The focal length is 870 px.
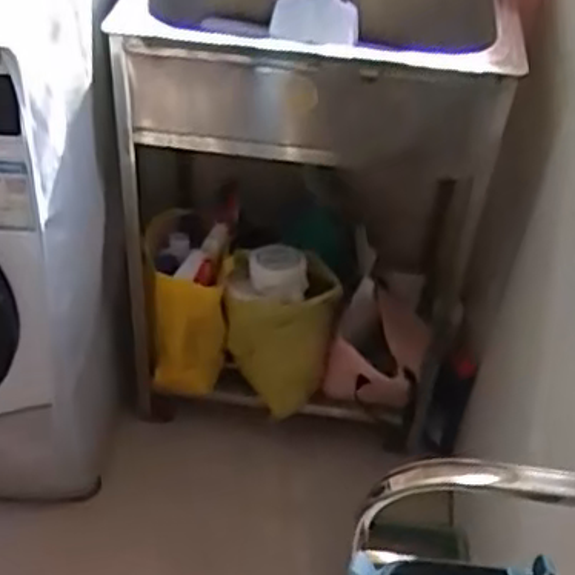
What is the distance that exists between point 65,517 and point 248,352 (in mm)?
454

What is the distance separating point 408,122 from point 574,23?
0.34 metres

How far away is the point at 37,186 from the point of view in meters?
1.17

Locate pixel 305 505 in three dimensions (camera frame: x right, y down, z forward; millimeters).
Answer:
(33, 408, 1587)

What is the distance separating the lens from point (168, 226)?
1.60 m

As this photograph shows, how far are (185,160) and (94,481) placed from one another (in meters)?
0.58

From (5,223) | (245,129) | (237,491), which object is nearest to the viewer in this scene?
(5,223)

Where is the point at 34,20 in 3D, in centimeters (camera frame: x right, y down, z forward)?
(-32.1, -33.2, 114.9)

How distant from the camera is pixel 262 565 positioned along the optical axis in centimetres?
152.3

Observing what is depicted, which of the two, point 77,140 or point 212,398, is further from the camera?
point 212,398

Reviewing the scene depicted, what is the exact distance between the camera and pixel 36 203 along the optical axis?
3.878 feet

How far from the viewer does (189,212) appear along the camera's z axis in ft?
5.20

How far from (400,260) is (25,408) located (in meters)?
0.82

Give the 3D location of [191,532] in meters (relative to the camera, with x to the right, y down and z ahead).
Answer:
(-0.180, 0.456, 1.563)

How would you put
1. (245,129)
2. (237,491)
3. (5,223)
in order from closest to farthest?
1. (5,223)
2. (245,129)
3. (237,491)

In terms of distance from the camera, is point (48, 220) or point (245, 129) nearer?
point (48, 220)

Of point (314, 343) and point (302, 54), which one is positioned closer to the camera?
point (302, 54)

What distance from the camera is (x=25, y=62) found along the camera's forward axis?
3.750 ft

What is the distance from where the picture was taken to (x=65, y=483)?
4.899 feet

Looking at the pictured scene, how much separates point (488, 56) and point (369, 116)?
0.18 m

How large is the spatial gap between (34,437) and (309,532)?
0.53 meters

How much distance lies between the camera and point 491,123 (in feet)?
4.22

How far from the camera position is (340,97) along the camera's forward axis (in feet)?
4.22
